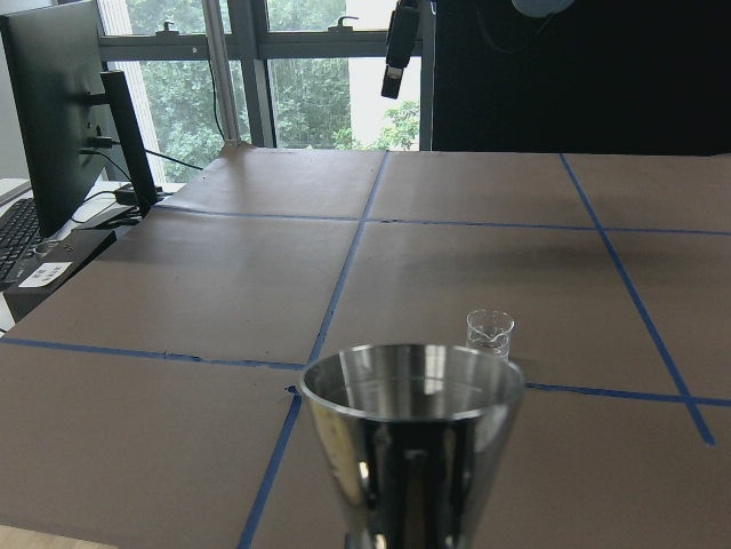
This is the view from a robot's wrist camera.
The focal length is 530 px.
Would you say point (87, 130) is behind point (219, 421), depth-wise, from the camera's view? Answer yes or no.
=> Yes.
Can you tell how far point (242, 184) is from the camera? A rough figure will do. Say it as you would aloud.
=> One hundred ten centimetres.
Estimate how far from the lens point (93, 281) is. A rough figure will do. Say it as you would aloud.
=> Seventy-seven centimetres.
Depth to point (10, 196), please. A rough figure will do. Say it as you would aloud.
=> One hundred thirty-two centimetres.
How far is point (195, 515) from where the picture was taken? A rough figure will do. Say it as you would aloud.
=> Forty-four centimetres.
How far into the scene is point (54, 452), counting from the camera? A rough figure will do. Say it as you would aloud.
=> Fifty centimetres.
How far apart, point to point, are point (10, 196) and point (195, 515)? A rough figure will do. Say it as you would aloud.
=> One hundred twenty-two centimetres.
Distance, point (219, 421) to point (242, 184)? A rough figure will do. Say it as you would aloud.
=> Sixty-seven centimetres.
